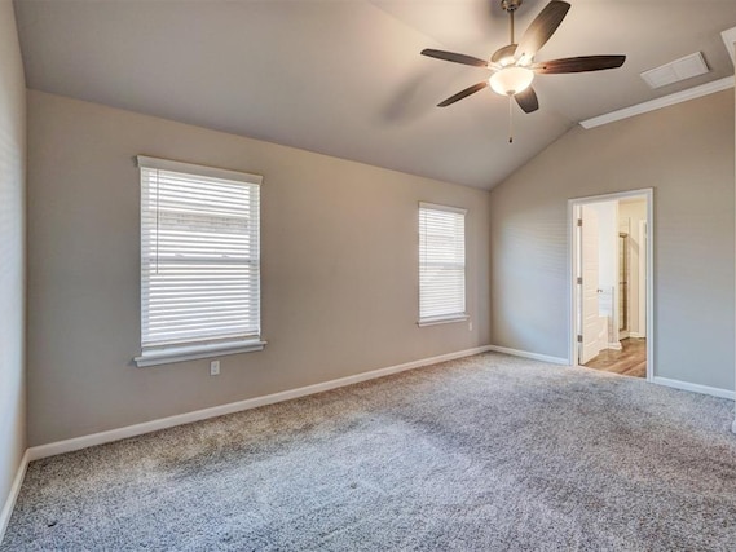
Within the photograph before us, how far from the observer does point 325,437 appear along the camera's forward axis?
9.45ft

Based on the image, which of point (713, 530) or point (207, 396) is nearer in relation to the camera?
point (713, 530)

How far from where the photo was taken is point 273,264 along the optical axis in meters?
3.63

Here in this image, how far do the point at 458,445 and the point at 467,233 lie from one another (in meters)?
3.39

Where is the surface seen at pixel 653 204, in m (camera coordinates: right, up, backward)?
(3.16, 0.78, -4.06)

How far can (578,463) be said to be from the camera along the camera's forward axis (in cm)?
242

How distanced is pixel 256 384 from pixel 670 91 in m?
5.04

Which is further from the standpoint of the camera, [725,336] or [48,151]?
[725,336]

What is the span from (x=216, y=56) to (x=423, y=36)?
1558mm

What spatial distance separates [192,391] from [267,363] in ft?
2.17

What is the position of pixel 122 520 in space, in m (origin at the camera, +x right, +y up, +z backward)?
(-1.25, -1.25, -1.98)

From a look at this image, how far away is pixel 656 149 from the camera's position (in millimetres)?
4033

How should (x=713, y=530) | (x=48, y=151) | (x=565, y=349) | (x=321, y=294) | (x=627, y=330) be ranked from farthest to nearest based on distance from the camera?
(x=627, y=330), (x=565, y=349), (x=321, y=294), (x=48, y=151), (x=713, y=530)

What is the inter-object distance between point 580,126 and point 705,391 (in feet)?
10.8

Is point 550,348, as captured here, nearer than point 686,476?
No

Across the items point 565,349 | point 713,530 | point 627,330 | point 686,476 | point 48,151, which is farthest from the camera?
point 627,330

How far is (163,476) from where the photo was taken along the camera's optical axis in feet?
7.81

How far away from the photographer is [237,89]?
3001 millimetres

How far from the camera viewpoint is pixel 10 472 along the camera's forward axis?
212cm

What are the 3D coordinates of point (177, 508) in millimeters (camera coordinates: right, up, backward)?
(-1010, -1242, -2057)

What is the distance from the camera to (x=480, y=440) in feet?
9.16

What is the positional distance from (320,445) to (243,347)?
1186mm

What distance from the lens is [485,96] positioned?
377 cm
